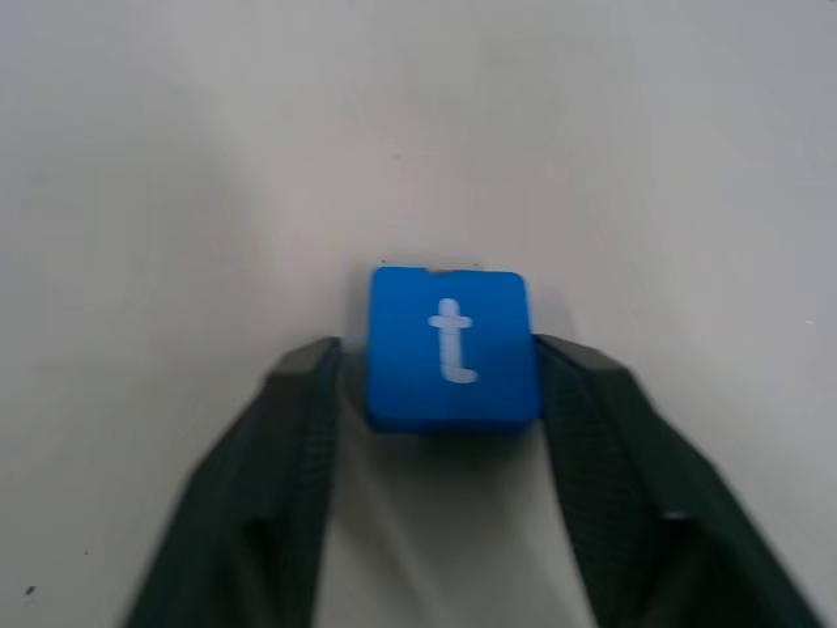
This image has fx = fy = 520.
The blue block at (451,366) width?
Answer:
Best guess: 3 cm.
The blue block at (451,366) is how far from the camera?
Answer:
That's 10 cm.
